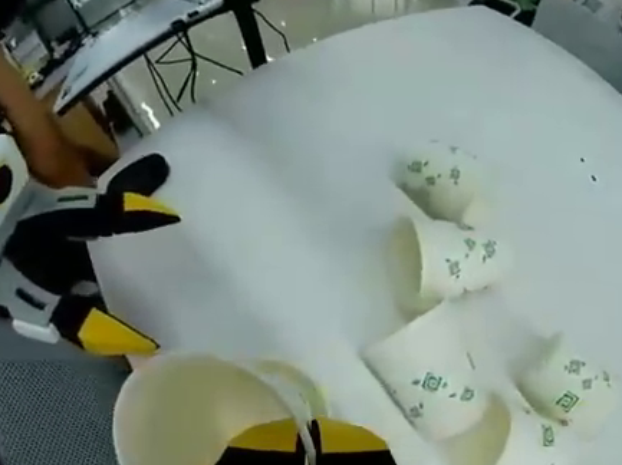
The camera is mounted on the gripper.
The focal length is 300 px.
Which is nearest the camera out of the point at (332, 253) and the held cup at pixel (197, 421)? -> The held cup at pixel (197, 421).
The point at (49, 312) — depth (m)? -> 0.126 meters.
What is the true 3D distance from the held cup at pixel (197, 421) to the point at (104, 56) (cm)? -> 49.1 centimeters.
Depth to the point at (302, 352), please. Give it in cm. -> 23.0 centimeters.
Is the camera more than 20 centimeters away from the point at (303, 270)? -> Yes.
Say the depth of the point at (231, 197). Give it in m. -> 0.320 meters.
